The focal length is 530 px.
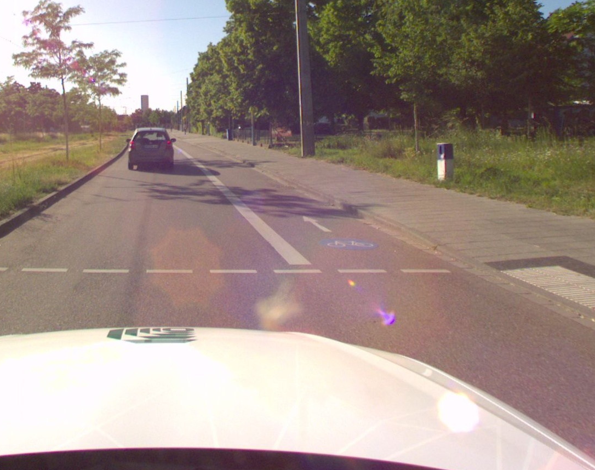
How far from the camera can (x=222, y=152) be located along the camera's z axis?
96.5ft

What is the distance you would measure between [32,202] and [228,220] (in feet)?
12.7

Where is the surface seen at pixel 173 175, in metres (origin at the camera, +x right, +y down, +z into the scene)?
(-3.98, -1.80, 16.87)

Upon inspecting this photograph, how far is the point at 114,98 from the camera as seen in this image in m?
28.9

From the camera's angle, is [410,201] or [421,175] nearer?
[410,201]

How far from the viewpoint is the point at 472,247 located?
749 cm

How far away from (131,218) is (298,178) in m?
7.18

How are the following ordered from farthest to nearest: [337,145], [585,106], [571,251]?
[585,106] → [337,145] → [571,251]

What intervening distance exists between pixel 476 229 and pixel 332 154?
42.2 feet

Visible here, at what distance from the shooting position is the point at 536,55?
22703 millimetres

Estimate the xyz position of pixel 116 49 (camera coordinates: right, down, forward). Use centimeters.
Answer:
(-961, -972, 2647)

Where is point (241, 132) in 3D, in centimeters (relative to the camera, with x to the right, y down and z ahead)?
(-478, -851, 4579)

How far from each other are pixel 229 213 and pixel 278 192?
11.3 ft

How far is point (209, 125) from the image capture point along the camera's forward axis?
215 ft

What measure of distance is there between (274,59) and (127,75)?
8.26 metres

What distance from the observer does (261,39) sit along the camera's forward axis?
30.4 meters

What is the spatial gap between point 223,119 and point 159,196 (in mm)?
43986

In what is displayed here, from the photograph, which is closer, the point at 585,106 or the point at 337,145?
the point at 337,145

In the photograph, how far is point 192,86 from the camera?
6768 centimetres

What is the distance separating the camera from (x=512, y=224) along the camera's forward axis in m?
8.71

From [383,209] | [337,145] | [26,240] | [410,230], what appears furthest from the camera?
[337,145]

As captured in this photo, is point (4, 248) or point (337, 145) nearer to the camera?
point (4, 248)

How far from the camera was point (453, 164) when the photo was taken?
1576cm
